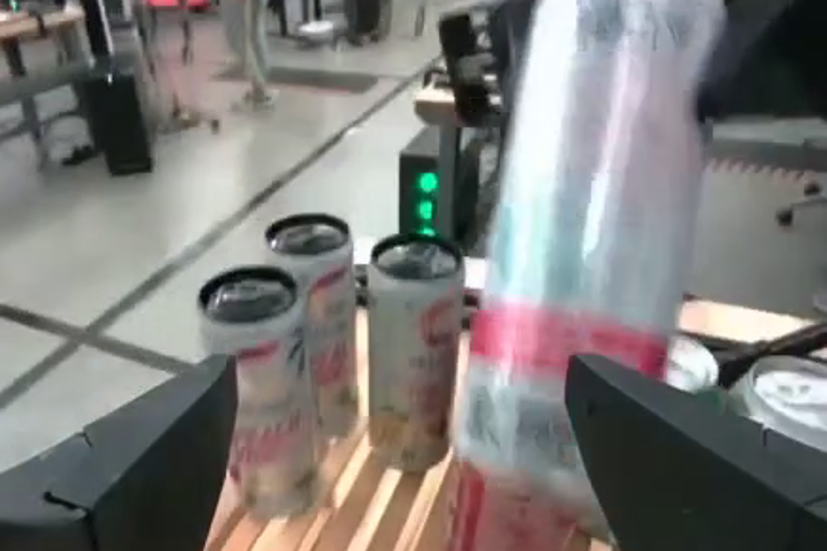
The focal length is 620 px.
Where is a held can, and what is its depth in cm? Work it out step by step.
Pixel: (575, 255)
Edge pixels: (493, 216), (690, 251)
Apparent size = √((690 - 493)² + (251 - 216)²) = 200 px
Actual size ≈ 5.3 cm
Distance from the camera = focal length · actual size / apparent size = 620 · 5.3 / 200 = 16.4 cm
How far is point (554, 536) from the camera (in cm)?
29.6
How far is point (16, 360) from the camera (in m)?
2.115
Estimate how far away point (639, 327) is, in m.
0.160
